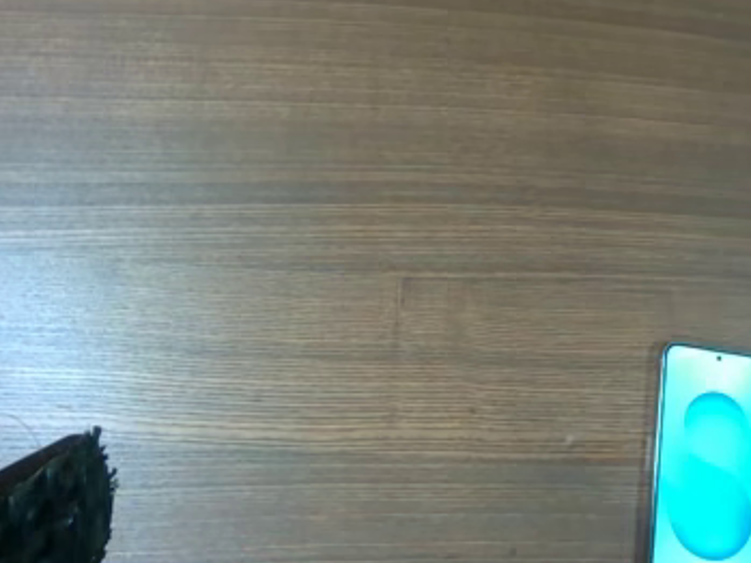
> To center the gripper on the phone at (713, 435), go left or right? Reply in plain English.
The side of the gripper that the phone at (713, 435) is on is the right.
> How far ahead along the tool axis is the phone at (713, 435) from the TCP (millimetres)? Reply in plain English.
Moving straight along its axis, the tool tip reaches the level of the phone at (713, 435) after 252 mm.
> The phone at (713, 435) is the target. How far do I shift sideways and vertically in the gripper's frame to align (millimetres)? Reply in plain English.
The sideways and vertical offset from the gripper's axis to the phone at (713, 435) is 159 mm to the right and 222 mm down.
